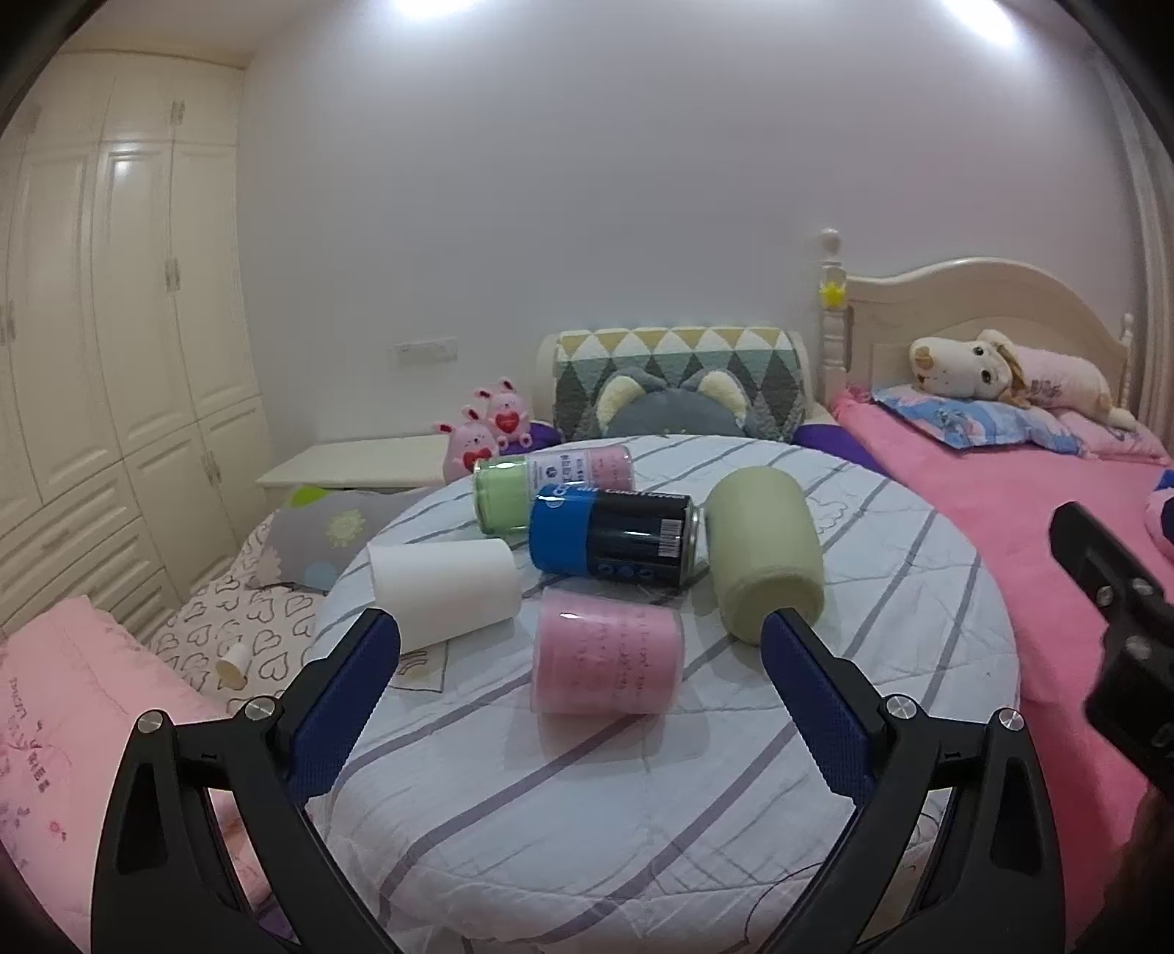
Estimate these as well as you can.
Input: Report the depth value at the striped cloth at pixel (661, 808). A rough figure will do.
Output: 16 centimetres
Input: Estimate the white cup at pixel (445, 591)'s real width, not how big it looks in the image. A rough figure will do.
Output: 6 centimetres
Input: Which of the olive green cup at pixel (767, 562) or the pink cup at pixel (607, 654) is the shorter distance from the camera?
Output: The pink cup
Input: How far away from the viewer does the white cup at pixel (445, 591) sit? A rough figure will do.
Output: 25 centimetres
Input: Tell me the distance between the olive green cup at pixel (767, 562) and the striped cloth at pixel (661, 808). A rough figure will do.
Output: 14 centimetres
